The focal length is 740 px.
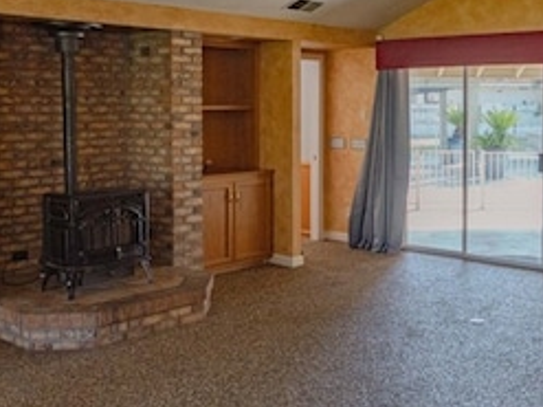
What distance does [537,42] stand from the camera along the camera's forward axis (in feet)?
21.7

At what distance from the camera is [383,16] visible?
7521 mm

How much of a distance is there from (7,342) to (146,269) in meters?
1.07

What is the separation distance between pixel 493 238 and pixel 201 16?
3679mm

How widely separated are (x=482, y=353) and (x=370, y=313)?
1156 mm

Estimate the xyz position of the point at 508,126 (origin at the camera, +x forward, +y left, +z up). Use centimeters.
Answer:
(715, -238, 76)

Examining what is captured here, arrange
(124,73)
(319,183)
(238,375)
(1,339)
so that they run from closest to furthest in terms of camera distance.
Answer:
(238,375), (1,339), (124,73), (319,183)

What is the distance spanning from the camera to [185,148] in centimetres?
660

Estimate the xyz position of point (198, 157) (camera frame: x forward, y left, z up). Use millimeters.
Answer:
(6712, 615, 426)

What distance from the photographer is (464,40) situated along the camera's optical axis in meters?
7.15

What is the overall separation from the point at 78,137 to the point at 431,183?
141 inches

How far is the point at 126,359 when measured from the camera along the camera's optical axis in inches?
199

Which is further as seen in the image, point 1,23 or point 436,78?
point 436,78

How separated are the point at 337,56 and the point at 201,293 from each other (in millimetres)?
3752

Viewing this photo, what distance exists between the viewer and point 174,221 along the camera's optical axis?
6.61 meters

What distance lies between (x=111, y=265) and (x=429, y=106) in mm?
3674

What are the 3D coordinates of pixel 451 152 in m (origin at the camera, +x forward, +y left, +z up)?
(7.60, -1.90, 0.53)

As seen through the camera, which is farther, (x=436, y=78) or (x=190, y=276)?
(x=436, y=78)

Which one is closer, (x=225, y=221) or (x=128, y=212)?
(x=128, y=212)

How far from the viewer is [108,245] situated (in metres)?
5.99

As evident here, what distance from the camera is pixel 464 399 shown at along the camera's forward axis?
13.6ft

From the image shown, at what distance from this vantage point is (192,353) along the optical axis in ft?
16.7

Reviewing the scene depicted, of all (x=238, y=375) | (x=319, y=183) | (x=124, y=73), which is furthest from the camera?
(x=319, y=183)
